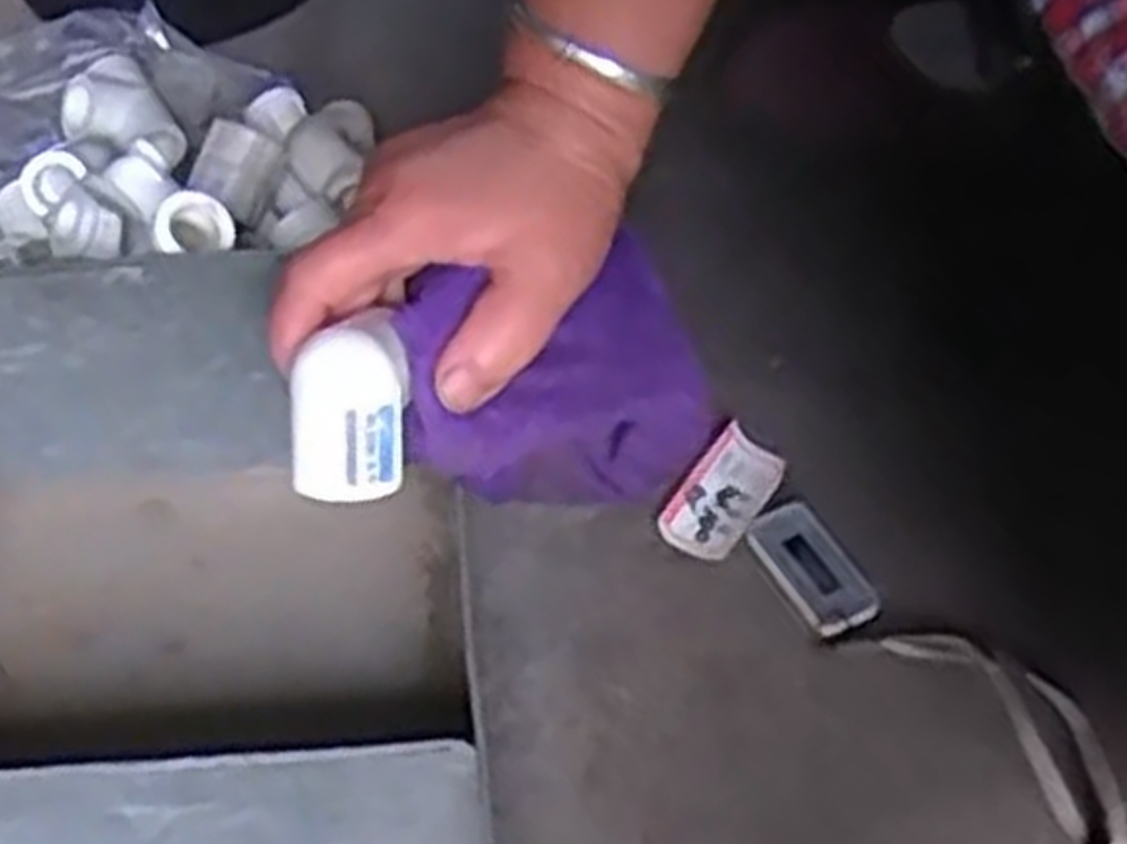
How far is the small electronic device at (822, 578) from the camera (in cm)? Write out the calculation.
Edge pixels: (767, 511), (859, 629)
Physical size ≈ 5.6 cm
Size in the image = √((859 - 767)² + (629 - 511)²) = 150 px
Focal length ≈ 1510 px
Depth = focal length × physical size / size in the image = 1510 × 5.6 / 150 = 56.4 cm
